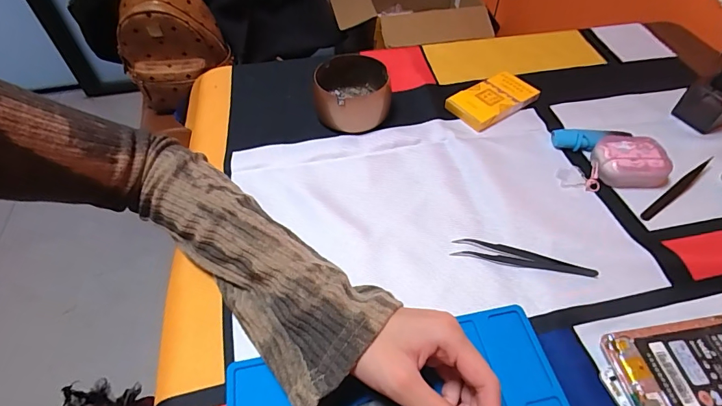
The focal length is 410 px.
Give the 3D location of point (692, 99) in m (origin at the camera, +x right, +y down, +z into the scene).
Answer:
(0.371, -0.116, 0.459)

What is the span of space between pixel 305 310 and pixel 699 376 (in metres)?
0.28

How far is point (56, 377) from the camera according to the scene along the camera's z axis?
1.06m

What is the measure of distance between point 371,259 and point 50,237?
4.627 feet

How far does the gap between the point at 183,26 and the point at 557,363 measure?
0.86m

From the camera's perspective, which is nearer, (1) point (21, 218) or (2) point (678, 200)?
(2) point (678, 200)

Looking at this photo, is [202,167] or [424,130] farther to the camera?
[424,130]

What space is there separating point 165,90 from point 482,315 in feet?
2.77

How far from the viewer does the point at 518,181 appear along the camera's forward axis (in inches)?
16.06

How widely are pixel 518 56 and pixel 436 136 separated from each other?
0.739ft

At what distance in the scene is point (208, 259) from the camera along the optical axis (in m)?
0.34

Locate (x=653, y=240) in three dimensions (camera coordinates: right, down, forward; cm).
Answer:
(26.3, 3.4, 36.8)

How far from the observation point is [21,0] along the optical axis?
57.79 inches

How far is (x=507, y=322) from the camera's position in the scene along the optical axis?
317 mm

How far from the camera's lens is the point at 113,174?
328mm

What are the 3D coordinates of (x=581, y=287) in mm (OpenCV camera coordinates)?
(181, 70, 336)

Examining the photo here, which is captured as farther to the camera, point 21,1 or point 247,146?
point 21,1

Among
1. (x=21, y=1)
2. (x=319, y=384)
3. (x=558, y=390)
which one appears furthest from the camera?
(x=21, y=1)

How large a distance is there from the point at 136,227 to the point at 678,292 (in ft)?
4.67

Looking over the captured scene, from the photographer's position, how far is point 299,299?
28.0 cm

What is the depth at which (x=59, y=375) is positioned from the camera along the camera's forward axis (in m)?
1.06

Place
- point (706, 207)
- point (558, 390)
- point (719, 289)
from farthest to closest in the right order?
point (706, 207) > point (719, 289) > point (558, 390)

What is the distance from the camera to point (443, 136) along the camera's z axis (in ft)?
1.50
